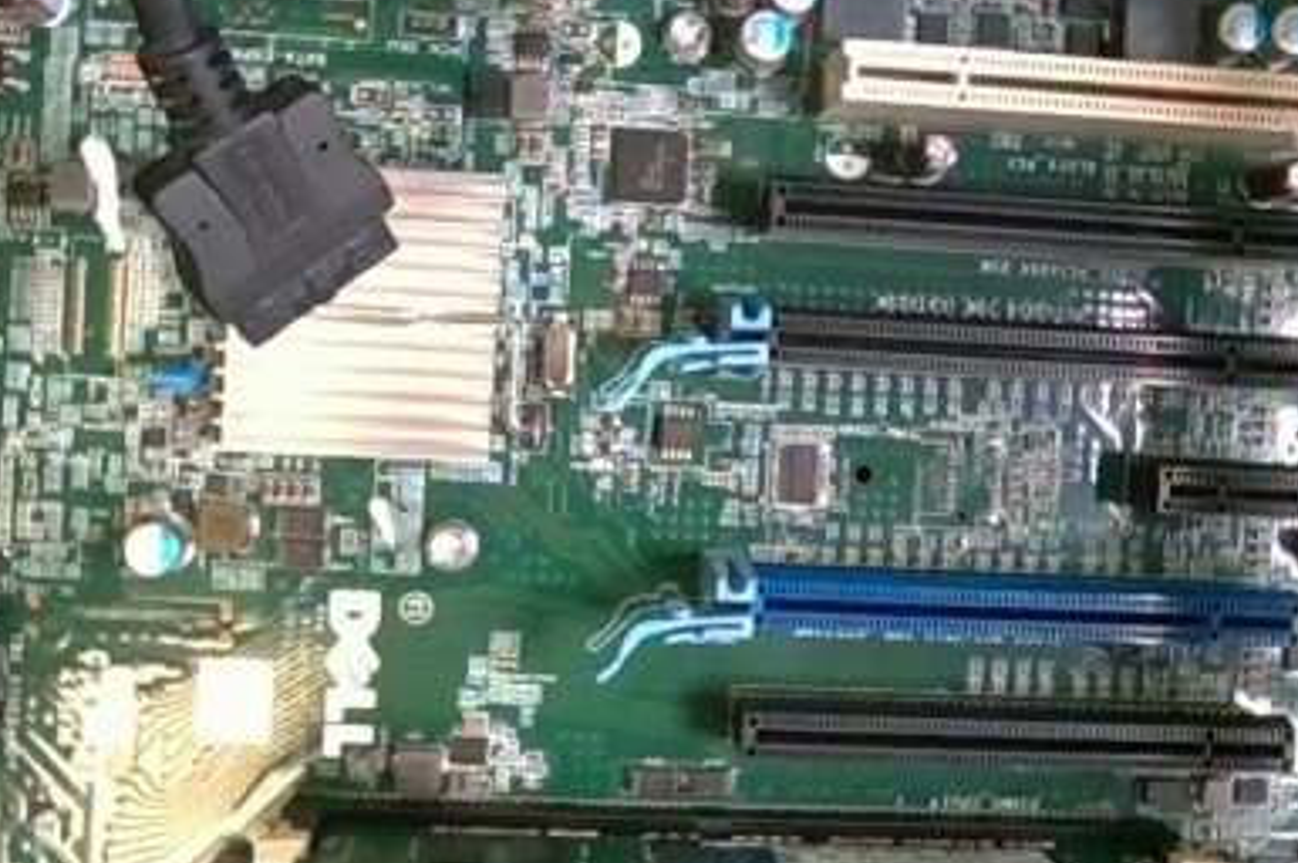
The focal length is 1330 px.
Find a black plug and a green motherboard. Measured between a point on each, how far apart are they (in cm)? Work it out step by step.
Black plug: at (268, 207), depth ≈ 14.2 cm
Green motherboard: at (224, 598), depth ≈ 20.9 cm
Difference across the image ≈ 5.8 cm
Depth difference = 20.9 - 14.2 = 6.7 cm
Total distance = √(difference across the image² + depth difference²) = √(5.8² + 6.7²) = 8.9 cm
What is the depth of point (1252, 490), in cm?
21.2
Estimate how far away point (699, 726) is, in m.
0.215
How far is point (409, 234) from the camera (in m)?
0.201
